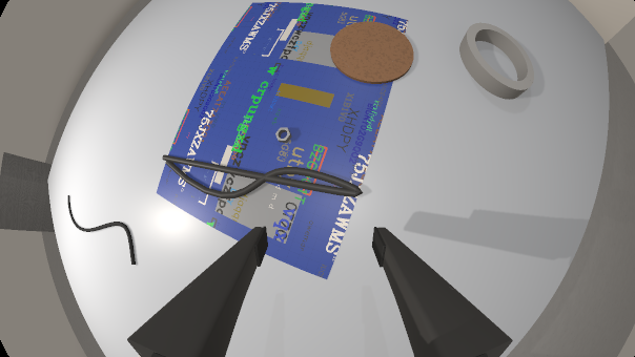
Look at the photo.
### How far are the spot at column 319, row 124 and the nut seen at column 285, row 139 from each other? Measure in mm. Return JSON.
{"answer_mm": 35}

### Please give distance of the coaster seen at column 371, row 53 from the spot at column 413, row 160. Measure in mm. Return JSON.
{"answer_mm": 122}

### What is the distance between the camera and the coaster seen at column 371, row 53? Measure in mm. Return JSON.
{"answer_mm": 207}

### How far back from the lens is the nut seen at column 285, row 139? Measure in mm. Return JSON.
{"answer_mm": 204}

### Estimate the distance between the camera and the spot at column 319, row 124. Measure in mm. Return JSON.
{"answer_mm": 208}

